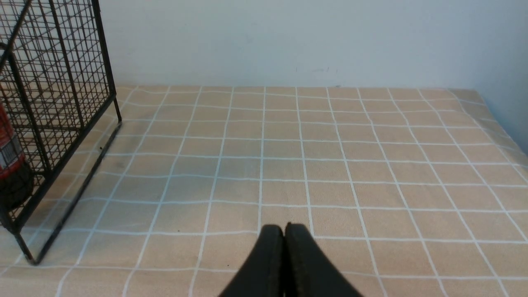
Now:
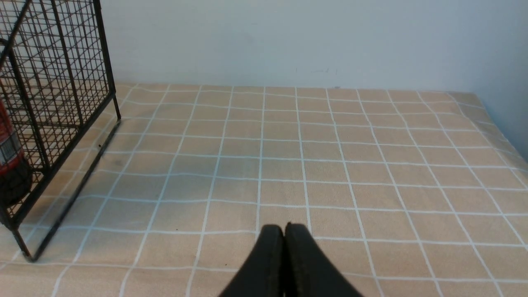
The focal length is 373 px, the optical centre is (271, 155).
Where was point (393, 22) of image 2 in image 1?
[393, 20]
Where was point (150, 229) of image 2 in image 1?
[152, 231]
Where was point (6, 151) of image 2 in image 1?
[7, 154]
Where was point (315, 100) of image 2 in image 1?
[316, 99]
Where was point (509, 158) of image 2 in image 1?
[511, 155]
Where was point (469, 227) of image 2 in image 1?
[472, 224]
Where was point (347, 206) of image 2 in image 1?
[349, 205]
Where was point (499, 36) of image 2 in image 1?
[499, 32]
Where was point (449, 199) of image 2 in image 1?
[451, 196]
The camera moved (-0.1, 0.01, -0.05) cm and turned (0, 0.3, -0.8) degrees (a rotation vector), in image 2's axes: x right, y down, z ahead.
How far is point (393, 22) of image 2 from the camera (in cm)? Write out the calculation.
Same point in image 1: (393, 20)
Lens distortion: small
Corrected for the turn = (393, 20) rotated by (0, -0.3, 0.8) degrees = (393, 22)
Shift in x = 393 − 393 = 0 px, too small to triangulate
Depth by eye ≈ 51.6 cm
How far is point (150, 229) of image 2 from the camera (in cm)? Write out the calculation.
Same point in image 1: (152, 231)
Lens distortion: small
Corrected for the turn = (152, 231) rotated by (0, -0.3, 0.8) degrees = (149, 229)
Shift in x = 149 − 150 = -1 px, too small to triangulate
Depth by eye ≈ 32.4 cm
